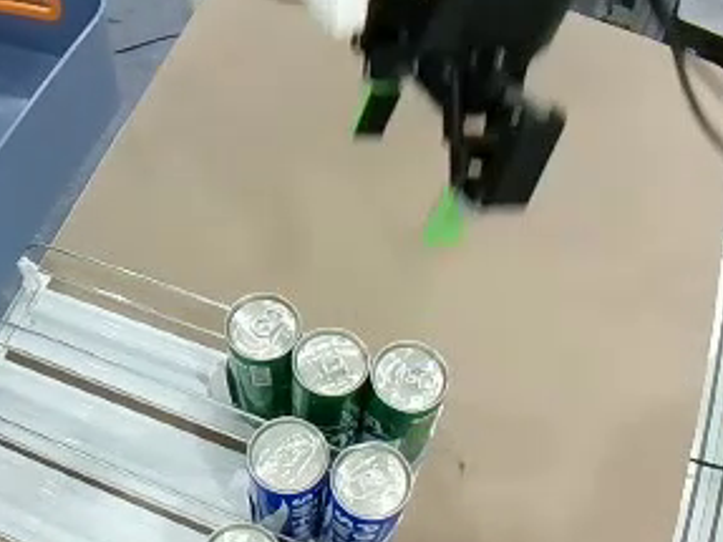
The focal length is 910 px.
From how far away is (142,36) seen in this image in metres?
2.235

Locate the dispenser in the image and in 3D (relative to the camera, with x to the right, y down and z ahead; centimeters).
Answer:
(74,417), at (-23.1, 11.7, 70.1)

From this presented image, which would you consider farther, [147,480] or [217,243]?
[217,243]

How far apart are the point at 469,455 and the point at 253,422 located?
0.581 feet

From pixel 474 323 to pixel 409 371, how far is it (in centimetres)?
20.3

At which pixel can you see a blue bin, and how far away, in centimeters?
[8, 137], 49.3 centimeters

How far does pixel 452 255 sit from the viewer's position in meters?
0.822

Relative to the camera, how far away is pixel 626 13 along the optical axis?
7.649 feet

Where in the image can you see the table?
[575, 417]

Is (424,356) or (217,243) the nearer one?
(424,356)

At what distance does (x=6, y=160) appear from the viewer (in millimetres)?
496

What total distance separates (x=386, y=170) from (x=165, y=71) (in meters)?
0.259

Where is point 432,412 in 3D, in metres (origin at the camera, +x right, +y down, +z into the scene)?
(0.048, 0.092, 0.596)

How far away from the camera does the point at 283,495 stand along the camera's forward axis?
0.549 m

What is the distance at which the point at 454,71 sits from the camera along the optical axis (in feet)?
1.407

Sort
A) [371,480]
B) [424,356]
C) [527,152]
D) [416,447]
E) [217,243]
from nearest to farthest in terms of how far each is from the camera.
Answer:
[527,152] → [371,480] → [424,356] → [416,447] → [217,243]

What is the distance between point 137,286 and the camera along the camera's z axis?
0.779 metres

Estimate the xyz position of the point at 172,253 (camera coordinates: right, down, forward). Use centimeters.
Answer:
(-16.8, -1.7, 80.1)

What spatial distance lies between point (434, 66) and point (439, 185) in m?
0.434

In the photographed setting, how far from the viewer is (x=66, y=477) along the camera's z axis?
2.208 feet
